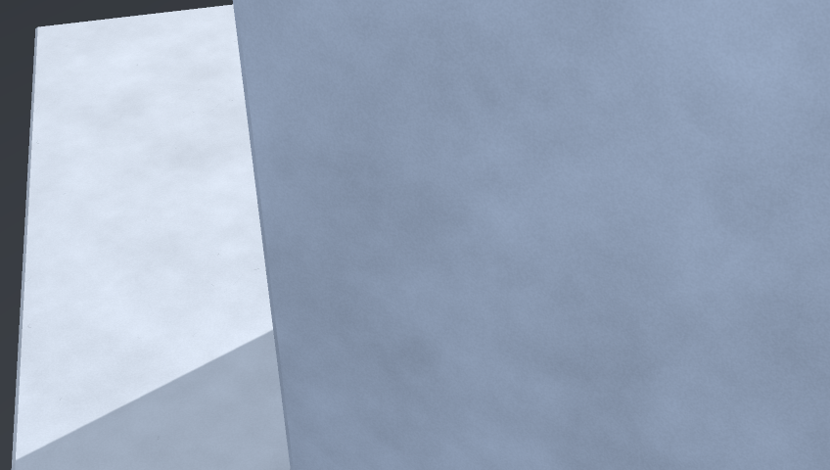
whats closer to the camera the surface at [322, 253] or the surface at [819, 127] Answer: the surface at [819, 127]
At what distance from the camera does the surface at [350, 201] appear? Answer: 45.4 cm
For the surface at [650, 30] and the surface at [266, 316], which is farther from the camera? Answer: the surface at [266, 316]
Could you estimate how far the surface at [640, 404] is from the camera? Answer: 44.0 cm
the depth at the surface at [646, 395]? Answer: 43.6 cm
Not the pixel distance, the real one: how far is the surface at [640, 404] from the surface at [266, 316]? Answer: 29.0 cm
